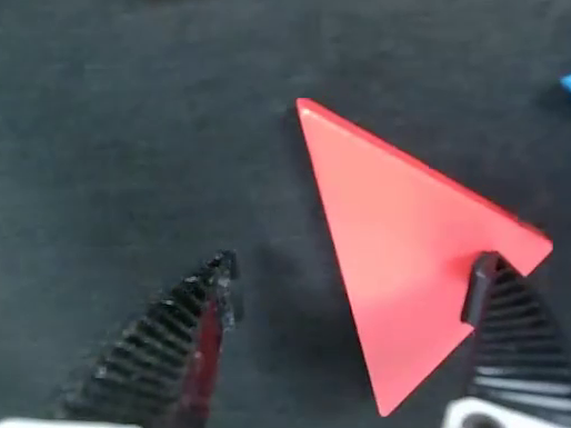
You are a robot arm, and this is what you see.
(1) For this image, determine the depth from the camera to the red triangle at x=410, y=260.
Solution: 12.5 centimetres
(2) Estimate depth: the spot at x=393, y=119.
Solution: 11.2 centimetres
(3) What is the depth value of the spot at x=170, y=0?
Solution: 10.1 centimetres
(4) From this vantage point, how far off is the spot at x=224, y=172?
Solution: 12.1 centimetres
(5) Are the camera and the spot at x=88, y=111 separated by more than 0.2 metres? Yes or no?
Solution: no
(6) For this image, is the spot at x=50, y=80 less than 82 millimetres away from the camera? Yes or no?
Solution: no
